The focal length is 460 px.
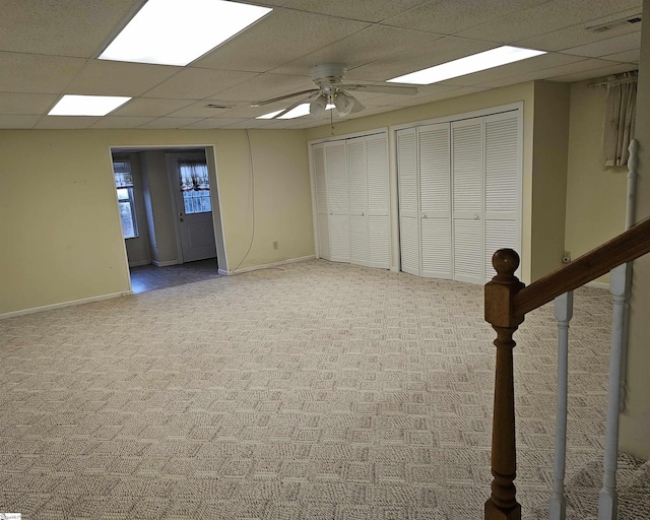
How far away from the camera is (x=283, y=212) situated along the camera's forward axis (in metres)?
7.82

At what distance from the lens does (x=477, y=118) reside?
5.41 metres

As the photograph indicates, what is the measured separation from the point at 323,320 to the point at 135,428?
7.49 feet

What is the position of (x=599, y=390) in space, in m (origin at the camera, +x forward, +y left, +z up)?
(3.05, -1.80, -0.86)

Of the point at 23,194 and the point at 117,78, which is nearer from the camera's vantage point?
the point at 117,78

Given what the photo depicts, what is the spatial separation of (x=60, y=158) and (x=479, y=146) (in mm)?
5170

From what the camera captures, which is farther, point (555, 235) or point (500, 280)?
point (555, 235)

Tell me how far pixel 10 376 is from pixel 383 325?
330cm

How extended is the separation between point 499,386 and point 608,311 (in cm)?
385

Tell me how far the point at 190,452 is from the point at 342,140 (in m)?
5.57

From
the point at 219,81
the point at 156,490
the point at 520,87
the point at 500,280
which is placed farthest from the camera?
the point at 520,87

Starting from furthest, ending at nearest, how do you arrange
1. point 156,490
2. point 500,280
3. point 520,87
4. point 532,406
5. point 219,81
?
1. point 520,87
2. point 219,81
3. point 532,406
4. point 156,490
5. point 500,280

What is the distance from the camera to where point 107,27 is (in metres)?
2.34

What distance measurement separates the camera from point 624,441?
2158 mm

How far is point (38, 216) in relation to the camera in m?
5.78

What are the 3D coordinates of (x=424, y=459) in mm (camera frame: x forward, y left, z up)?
(2449, -523, -1054)

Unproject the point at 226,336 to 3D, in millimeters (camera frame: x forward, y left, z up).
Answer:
(4551, 961, -752)

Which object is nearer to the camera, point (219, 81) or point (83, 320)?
point (219, 81)

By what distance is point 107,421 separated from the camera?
3053 millimetres

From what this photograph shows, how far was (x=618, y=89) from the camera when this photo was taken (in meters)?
4.73

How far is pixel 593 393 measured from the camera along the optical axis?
301 centimetres

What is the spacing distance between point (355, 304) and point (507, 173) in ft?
7.41

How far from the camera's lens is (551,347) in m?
3.78
